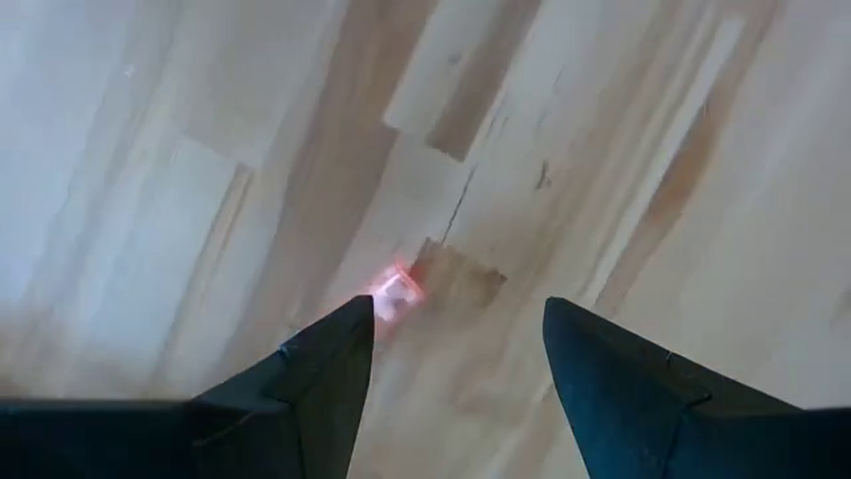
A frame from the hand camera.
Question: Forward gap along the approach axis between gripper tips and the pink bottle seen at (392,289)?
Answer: The approach depth from the fingertips to the pink bottle seen at (392,289) is about 10.9 cm.

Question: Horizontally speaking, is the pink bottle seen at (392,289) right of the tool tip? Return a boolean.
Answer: false

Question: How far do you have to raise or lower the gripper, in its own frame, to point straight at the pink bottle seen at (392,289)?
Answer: The up/down move of the end effector in its own frame that lines it up with the pink bottle seen at (392,289) is 4.5 cm down.

